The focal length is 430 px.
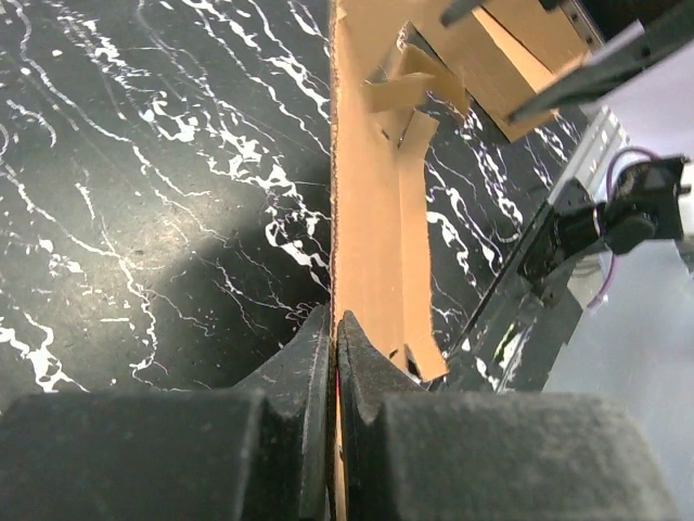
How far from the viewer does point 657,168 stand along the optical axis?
44.1cm

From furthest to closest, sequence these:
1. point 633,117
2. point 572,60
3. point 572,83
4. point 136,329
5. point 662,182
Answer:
point 633,117
point 572,60
point 662,182
point 136,329
point 572,83

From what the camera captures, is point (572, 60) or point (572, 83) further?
point (572, 60)

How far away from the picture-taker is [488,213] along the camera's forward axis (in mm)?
500

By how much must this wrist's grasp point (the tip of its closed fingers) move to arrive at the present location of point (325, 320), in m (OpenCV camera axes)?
(-0.002, -0.002, -0.023)

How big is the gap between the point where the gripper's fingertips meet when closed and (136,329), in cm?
20.6

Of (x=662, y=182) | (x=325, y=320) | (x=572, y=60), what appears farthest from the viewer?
(x=572, y=60)

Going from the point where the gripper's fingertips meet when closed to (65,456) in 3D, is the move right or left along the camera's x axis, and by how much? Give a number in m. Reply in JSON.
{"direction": "left", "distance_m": 0.018}

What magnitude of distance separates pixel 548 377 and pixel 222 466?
0.54 meters

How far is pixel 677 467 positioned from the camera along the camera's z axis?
581 millimetres

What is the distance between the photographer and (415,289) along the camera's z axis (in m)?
0.40

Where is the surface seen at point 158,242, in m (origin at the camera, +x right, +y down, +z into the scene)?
(-0.135, -0.016, 0.317)

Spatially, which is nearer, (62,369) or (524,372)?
(62,369)

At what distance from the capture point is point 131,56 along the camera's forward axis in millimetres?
337

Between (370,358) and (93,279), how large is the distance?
0.26 m

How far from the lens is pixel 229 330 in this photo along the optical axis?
328 millimetres

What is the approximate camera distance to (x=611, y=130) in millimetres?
687

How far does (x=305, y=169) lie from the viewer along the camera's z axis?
392 mm

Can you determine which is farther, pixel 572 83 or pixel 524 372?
pixel 524 372

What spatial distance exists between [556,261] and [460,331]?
7.14 inches

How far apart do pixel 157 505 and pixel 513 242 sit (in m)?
0.53

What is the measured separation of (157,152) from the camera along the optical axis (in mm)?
330

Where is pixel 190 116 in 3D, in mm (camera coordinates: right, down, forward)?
(-123, -121, 350)

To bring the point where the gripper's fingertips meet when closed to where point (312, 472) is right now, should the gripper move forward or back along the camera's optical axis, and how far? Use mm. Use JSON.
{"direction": "back", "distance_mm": 88}

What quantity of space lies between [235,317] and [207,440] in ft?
1.02

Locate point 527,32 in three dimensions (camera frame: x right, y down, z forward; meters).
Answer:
(0.217, -0.267, 0.485)
